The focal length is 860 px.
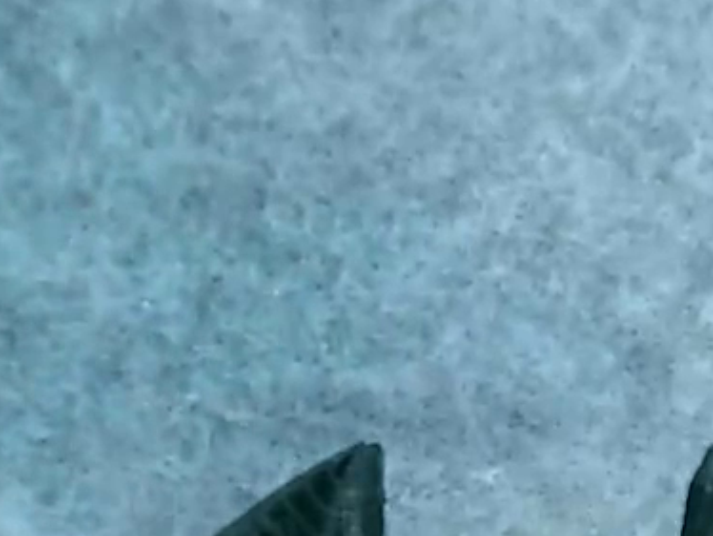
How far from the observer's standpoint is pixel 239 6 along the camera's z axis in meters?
0.12

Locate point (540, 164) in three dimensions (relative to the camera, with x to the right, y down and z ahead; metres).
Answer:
(0.027, -0.015, 0.123)

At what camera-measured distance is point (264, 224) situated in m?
0.12

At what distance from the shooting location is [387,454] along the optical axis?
4.93 inches

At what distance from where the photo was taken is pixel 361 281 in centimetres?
12.4

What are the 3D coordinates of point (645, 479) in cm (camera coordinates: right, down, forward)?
(4.3, 3.2, 12.5)

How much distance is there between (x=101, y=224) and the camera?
0.410ft

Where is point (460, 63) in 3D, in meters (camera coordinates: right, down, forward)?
(0.015, -0.029, 0.123)

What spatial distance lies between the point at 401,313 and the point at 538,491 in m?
0.03

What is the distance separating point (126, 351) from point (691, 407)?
0.272 ft

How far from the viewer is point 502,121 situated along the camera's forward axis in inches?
4.85

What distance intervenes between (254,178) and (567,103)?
1.81 inches

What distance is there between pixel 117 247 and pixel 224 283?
15 millimetres

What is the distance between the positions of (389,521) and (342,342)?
28 mm

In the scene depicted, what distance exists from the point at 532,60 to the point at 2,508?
0.323 feet

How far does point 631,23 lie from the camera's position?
0.12 metres

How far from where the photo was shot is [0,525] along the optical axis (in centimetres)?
12.7

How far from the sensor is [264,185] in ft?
0.41
